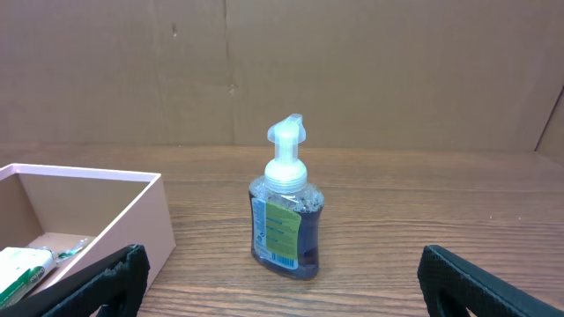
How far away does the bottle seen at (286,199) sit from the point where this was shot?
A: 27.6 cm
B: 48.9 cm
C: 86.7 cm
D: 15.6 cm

A

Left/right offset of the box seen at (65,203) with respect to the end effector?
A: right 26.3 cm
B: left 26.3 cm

B

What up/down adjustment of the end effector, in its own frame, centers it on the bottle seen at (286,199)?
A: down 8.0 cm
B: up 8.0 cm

A

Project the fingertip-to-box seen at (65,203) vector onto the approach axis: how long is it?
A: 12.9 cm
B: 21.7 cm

B

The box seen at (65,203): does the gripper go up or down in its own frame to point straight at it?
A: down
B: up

A

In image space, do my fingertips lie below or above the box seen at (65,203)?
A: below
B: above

A

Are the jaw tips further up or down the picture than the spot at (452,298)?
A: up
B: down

A

